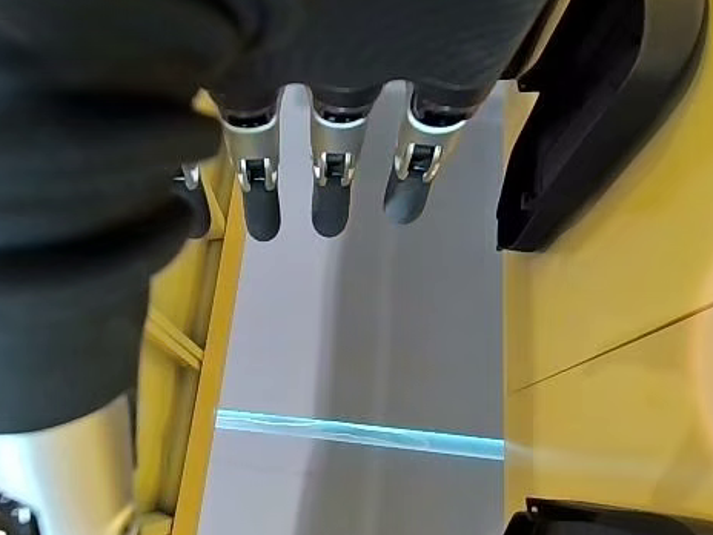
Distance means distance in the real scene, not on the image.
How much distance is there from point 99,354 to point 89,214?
19 millimetres

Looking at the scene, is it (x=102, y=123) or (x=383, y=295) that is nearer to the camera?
(x=102, y=123)

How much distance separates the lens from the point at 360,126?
0.147 metres

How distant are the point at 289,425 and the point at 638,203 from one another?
571mm

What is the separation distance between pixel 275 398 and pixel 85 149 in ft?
2.427

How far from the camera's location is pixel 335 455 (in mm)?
709

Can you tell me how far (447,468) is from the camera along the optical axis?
2.280 feet

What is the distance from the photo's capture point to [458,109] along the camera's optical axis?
0.121 meters

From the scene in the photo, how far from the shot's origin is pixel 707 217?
0.254 meters

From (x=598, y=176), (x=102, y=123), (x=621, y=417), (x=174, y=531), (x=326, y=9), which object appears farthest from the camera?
(x=174, y=531)

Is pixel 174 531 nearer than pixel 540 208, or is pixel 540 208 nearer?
pixel 540 208

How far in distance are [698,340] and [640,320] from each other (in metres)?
0.049

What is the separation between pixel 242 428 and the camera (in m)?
0.732

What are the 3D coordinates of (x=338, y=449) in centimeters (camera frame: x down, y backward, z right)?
(27.6, -71.3, -2.6)

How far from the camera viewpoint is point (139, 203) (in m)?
0.058

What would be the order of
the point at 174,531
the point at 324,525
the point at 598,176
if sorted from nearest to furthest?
the point at 598,176, the point at 174,531, the point at 324,525

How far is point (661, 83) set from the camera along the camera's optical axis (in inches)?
11.21

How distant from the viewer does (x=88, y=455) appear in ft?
0.213

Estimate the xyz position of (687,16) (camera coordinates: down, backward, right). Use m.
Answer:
(-0.124, -0.271, 0.164)

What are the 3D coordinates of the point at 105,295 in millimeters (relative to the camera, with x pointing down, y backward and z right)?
(3, -58, -31)

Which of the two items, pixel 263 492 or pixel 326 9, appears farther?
pixel 263 492

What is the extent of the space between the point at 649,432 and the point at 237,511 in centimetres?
60.5

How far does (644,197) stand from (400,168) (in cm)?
22.1
